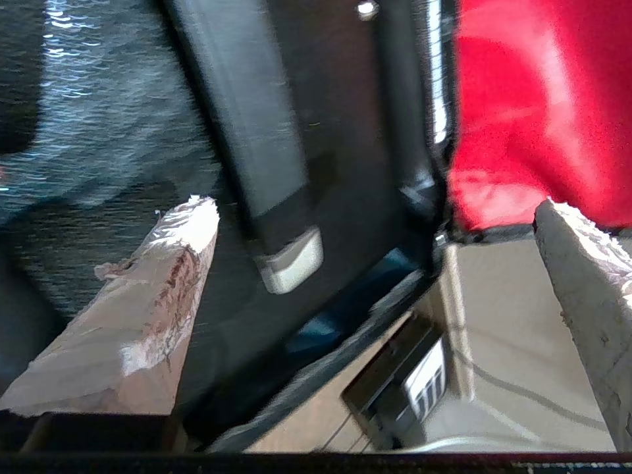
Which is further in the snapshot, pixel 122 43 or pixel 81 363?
pixel 122 43

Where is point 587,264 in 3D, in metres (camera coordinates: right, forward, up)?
(0.063, 0.094, -0.007)

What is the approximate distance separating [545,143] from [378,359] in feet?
1.374

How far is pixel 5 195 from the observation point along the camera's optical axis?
0.130 m

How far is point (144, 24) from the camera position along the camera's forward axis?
0.443 feet

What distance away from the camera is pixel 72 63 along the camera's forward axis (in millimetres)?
128

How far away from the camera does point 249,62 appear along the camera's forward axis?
0.155 m

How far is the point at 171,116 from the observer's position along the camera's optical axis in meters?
0.151

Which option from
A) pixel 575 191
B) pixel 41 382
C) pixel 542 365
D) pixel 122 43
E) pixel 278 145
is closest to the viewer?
pixel 41 382

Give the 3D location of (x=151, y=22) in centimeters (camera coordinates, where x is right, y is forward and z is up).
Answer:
(-5.2, 13.6, 6.7)

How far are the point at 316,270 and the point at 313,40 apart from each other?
0.364 feet

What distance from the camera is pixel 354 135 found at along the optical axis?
0.215 m

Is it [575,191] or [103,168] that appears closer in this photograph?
[103,168]

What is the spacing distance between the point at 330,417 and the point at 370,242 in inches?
15.47

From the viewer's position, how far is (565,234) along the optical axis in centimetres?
10.3

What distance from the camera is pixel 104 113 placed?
13.8cm

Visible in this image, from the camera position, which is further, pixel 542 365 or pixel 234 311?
pixel 542 365

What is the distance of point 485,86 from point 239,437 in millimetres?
219

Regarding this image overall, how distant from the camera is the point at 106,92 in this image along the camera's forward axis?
136 mm

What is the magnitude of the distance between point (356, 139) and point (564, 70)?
0.112 meters

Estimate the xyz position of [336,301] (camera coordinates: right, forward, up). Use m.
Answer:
(0.012, 0.241, -0.037)

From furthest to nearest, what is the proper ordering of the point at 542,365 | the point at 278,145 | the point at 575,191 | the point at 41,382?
the point at 542,365 > the point at 575,191 > the point at 278,145 > the point at 41,382

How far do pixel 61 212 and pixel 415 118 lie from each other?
173 mm
